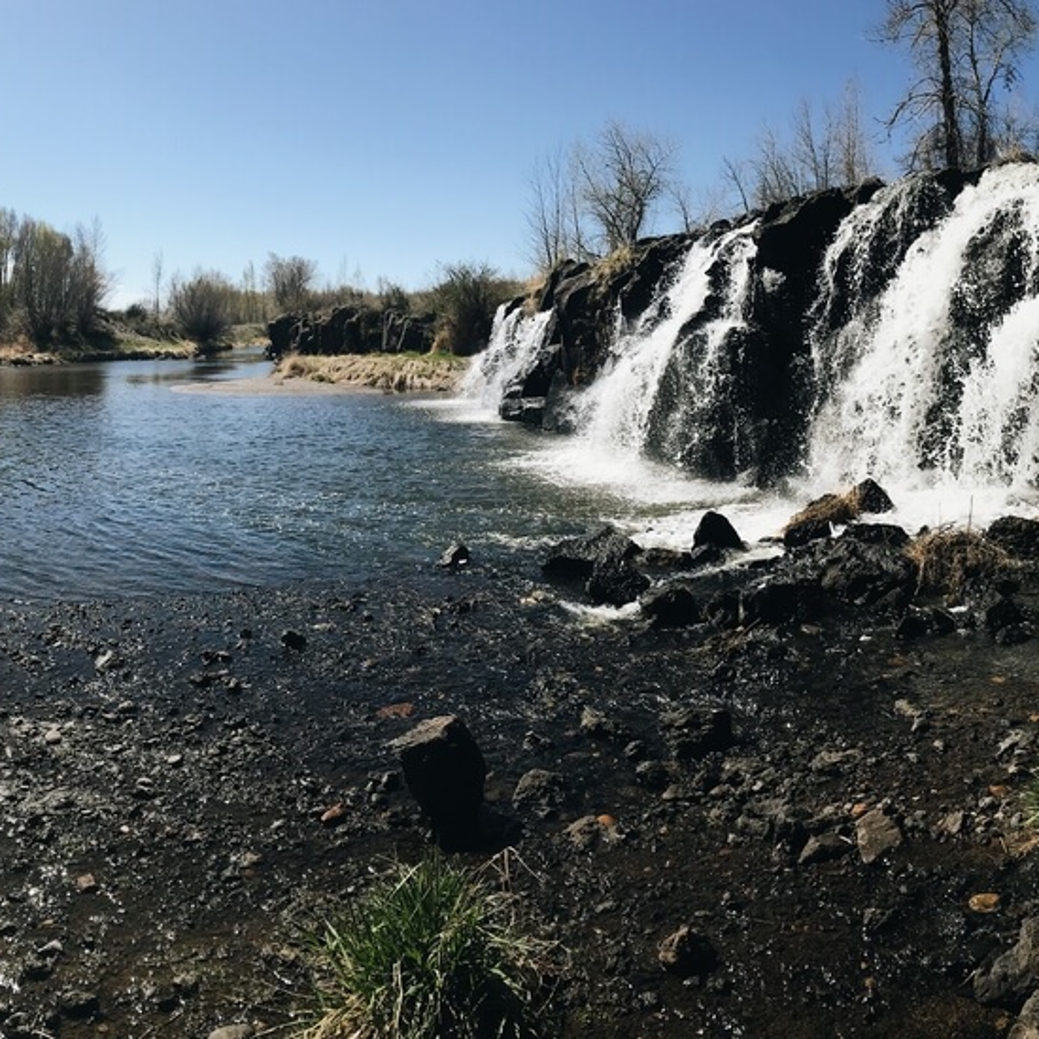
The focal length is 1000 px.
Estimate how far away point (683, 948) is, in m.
5.46
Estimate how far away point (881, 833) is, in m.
6.51
